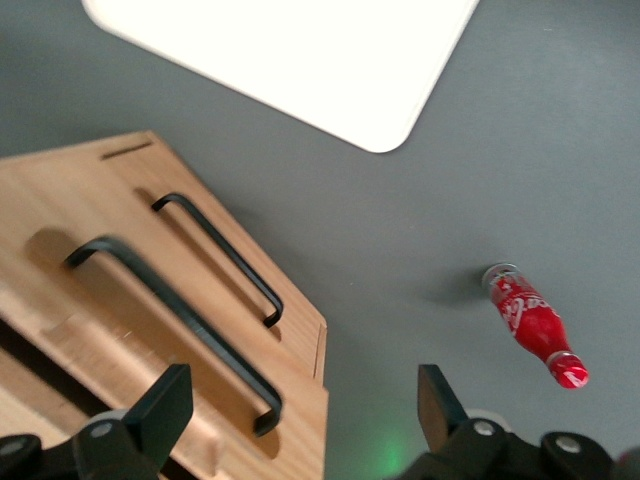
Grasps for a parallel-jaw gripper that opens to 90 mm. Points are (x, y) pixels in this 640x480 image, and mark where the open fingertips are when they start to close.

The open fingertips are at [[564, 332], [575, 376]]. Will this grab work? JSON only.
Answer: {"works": true}

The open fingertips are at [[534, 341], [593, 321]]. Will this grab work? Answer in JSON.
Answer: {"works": false, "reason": "misses"}

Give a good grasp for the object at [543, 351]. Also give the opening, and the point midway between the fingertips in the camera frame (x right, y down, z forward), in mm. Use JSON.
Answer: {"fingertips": [[529, 364], [586, 347]], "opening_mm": 54, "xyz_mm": [227, 113, 372]}

